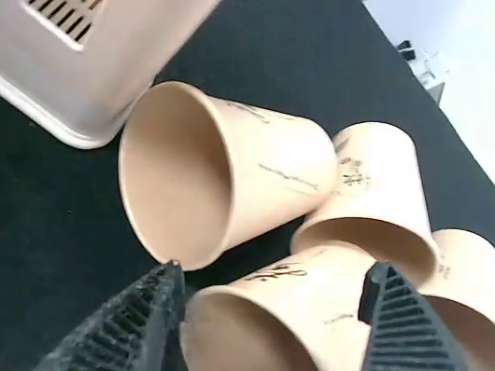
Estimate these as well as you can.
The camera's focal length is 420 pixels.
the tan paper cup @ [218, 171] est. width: 9.4 cm
